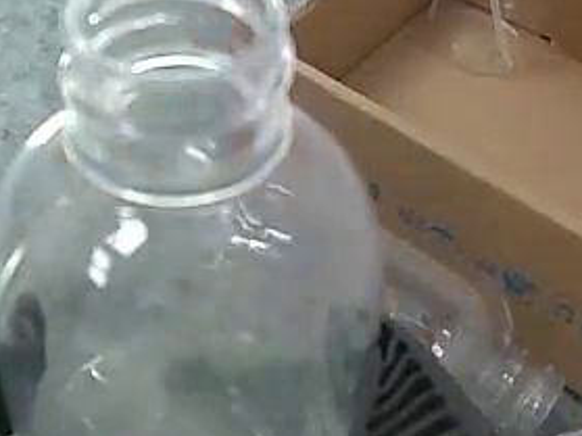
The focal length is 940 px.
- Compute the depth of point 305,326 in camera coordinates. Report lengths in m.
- 0.11 metres.
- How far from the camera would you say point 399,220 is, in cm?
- 27 centimetres.
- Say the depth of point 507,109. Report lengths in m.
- 0.33 metres.
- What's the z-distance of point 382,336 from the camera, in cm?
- 12 centimetres.
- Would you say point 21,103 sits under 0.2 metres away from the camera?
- No.
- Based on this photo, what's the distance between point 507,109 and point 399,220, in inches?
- 3 inches.
